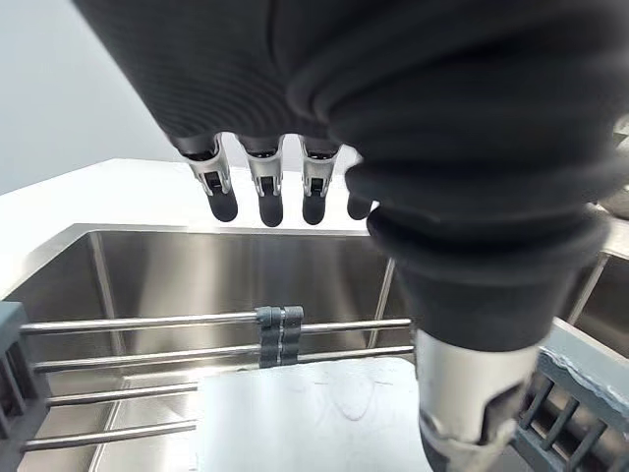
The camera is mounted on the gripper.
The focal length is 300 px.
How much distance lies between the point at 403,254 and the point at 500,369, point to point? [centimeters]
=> ~3.2 cm
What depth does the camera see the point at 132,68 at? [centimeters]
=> ~7.2 cm
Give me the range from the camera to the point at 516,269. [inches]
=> ~2.0 in
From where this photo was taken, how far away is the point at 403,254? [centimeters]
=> ~6.7 cm
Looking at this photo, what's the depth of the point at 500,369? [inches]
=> ~2.5 in
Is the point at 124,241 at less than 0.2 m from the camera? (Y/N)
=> N
